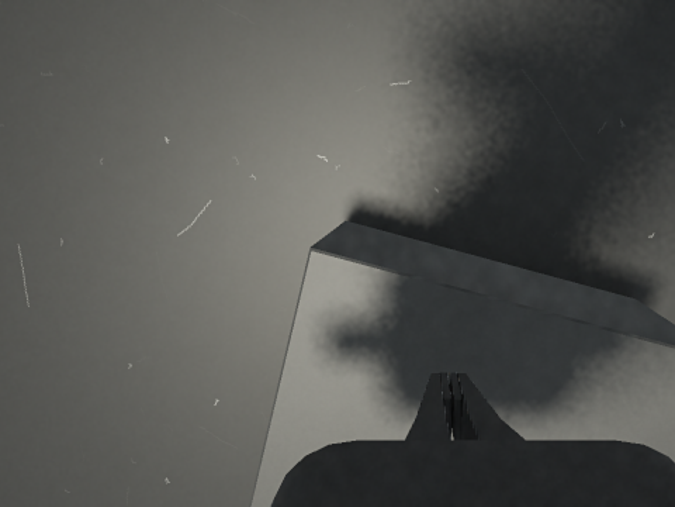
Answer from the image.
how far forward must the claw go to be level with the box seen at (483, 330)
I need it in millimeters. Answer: Roughly 9 millimeters.
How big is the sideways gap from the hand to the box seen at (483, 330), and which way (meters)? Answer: 0.01 meters to the right, roughly.
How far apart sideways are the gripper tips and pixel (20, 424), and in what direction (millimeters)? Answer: Should be 203 millimeters to the left.
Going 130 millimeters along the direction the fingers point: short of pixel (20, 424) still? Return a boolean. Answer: False
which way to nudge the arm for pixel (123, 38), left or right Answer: Left, no doubt.
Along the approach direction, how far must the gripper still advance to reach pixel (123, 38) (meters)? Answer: Something like 0.08 meters.
